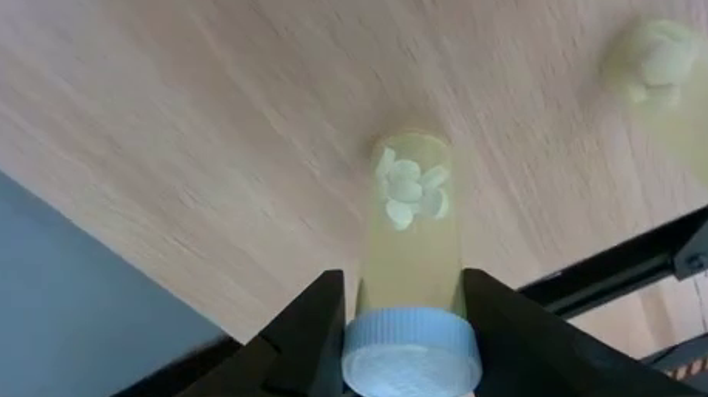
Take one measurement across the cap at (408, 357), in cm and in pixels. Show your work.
Real size ≈ 2.3 cm
Edge pixels: (343, 357), (478, 357)
Apparent size = 478 - 343 = 135 px
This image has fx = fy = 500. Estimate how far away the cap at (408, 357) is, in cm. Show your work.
Depth = focal length × real size / apparent size = 500 × 2.3 / 135 = 8.5 cm
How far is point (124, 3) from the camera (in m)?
0.103
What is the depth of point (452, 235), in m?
0.111
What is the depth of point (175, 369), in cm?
25.6
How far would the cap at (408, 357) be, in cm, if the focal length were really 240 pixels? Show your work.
Depth = focal length × real size / apparent size = 240 × 2.3 / 135 = 4.1 cm
